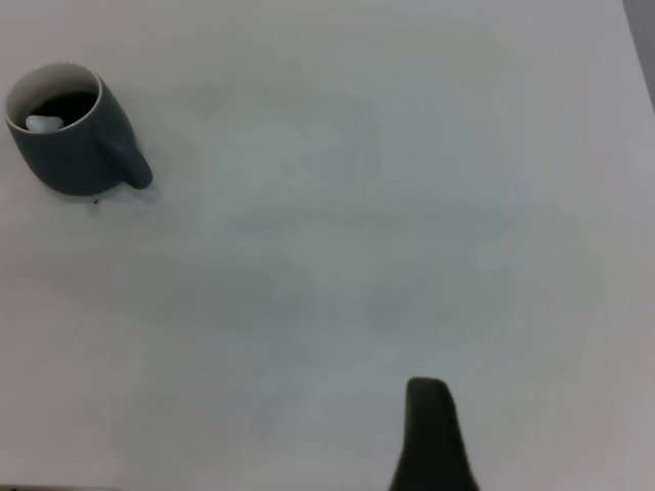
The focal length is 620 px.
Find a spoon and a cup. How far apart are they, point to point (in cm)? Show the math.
Spoon: pixel (42, 125), depth ≈ 51.2 cm
Cup: pixel (77, 153), depth ≈ 51.1 cm
Difference across the image ≈ 3.7 cm
Depth difference = 51.2 − 51.1 = 0.1 cm
Total distance = √(difference across the image² + depth difference²) = √(3.7² + 0.1²) = 3.7 cm
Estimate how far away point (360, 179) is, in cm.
56.3
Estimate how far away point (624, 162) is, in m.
0.574
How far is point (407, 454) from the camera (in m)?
0.098
